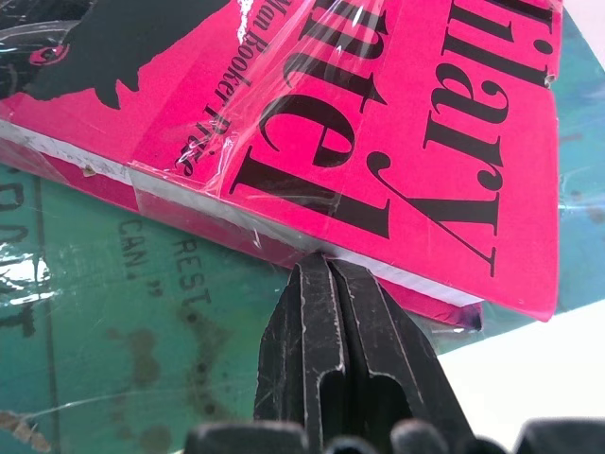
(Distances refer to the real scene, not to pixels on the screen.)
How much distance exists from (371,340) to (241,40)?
0.088 metres

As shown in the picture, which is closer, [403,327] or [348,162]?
[403,327]

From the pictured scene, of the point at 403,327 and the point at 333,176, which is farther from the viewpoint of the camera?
the point at 333,176

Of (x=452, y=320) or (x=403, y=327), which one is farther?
(x=452, y=320)

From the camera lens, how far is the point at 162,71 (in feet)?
0.317

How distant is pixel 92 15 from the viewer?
10.0cm

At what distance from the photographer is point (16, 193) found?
106 millimetres

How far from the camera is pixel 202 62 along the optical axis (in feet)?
0.328

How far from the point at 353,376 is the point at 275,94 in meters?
0.075

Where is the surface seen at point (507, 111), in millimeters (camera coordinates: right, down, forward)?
(66, -37, 117)

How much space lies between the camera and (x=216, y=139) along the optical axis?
3.72 inches

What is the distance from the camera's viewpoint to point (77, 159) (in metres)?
0.095

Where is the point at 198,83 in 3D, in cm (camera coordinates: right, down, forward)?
(-2.6, -3.8, 9.8)

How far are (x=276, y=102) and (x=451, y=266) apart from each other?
0.063m

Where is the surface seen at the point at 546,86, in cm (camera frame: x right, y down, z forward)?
(8.3, -4.7, 12.4)

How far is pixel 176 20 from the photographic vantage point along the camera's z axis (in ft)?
0.338

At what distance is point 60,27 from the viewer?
9.8 centimetres

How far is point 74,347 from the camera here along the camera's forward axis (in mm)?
100

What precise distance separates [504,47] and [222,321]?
0.131 metres

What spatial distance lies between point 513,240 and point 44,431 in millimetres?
134

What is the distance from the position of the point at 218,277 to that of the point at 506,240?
80 mm
